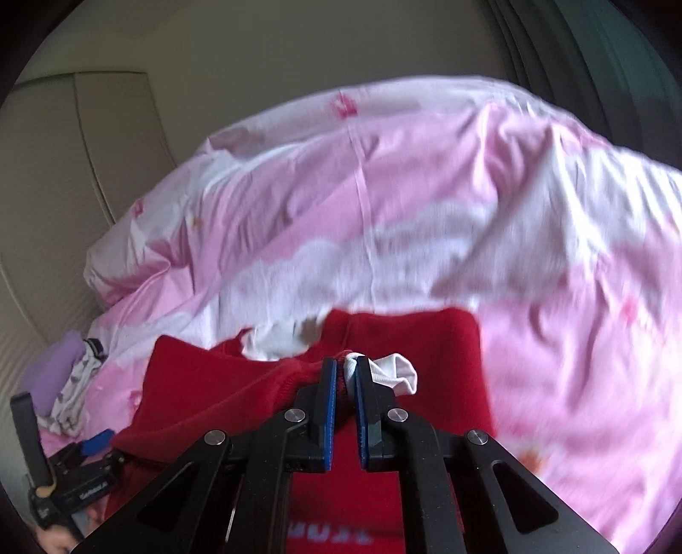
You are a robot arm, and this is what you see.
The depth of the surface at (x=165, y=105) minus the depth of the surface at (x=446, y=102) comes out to 111.3 centimetres.
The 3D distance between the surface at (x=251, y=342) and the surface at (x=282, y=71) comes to 220.1 centimetres.
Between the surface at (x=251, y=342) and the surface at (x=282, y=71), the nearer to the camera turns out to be the surface at (x=251, y=342).
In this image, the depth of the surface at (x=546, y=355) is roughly 15.8 centimetres.
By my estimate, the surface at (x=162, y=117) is 155.5 centimetres from the camera.
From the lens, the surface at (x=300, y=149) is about 39.7 centimetres away.
